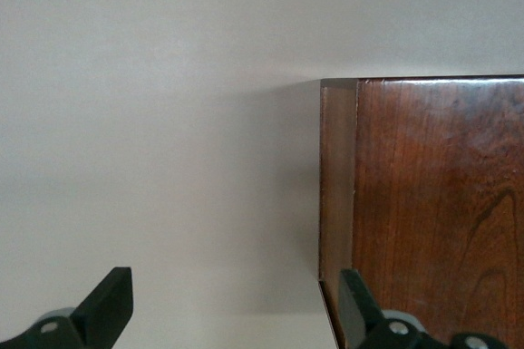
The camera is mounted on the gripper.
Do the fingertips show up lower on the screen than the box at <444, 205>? Yes.
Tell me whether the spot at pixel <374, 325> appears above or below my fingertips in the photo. Below.
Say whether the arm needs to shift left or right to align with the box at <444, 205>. Right.
